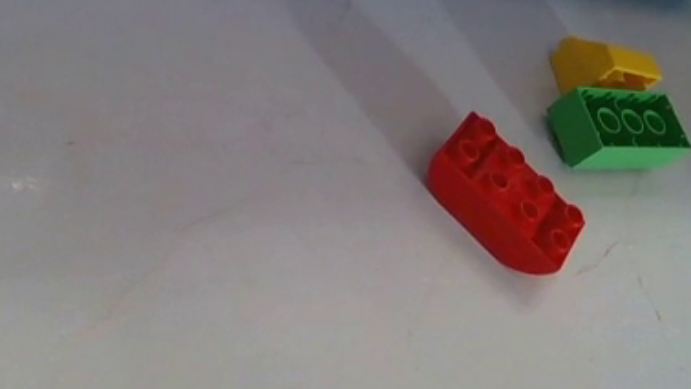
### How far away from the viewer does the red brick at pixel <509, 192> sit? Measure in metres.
It's about 0.270 m away.

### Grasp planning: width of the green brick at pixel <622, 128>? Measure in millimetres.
I'd put it at 37 mm.

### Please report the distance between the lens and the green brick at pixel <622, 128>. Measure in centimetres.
Estimated at 32.0 cm.

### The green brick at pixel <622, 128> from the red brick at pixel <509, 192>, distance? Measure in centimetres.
Straight line: 8.9 cm.

